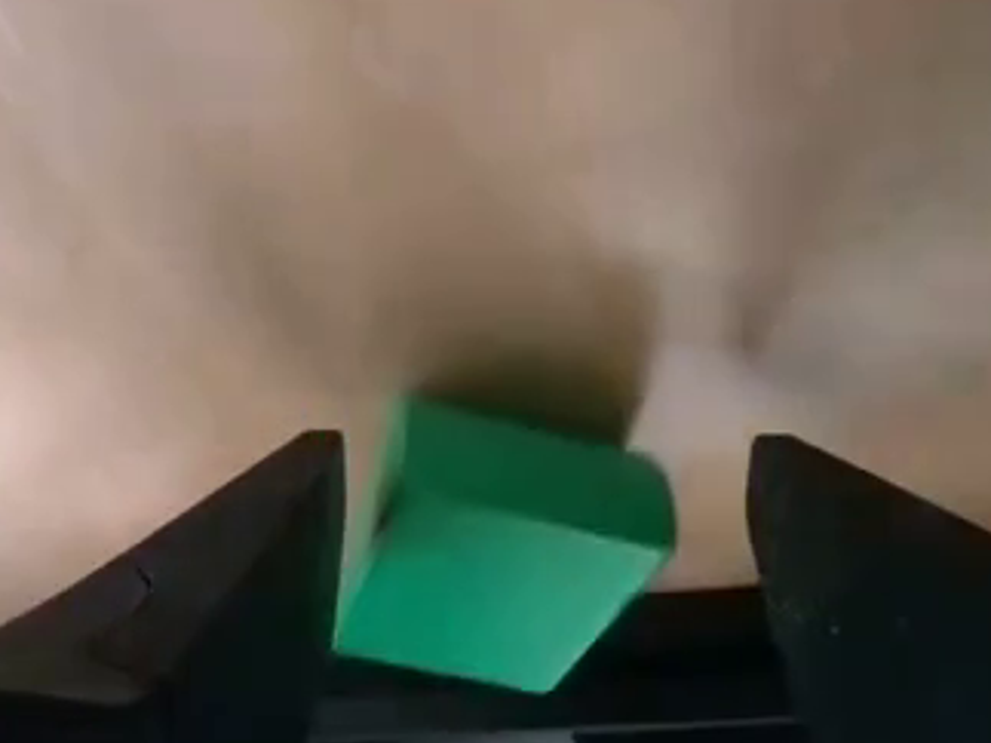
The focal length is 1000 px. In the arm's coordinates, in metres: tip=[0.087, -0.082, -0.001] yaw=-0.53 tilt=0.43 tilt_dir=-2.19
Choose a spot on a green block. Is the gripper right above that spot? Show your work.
Green block: at (495, 538)
Going straight down, the gripper lands at: (548, 492)
Error right in the picture ≈ -0.006 m
Error up in the picture ≈ -0.001 m
Picture right, in the arm's axes = (cos(yaw), sin(yaw)) = (cos(-0.53), sin(-0.53)) = (0.863, -0.506)
Picture up, in the arm's axes = (-sin(yaw), cos(yaw)) = (0.506, 0.863)
Move = error right · picture right + error up · picture up = -0.006 · (0.863, -0.506) + (-0.001) · (0.506, 0.863) = (-0.006, 0.002) m
Target = tip + move = (0.087, -0.082) + (-0.006, 0.002) = (0.081, -0.080) m
Distance to move = √((-0.006)² + 0.002²) = 0.006 m
Lined up (within 0.02 m)? 0.006 < 0.02, so yes
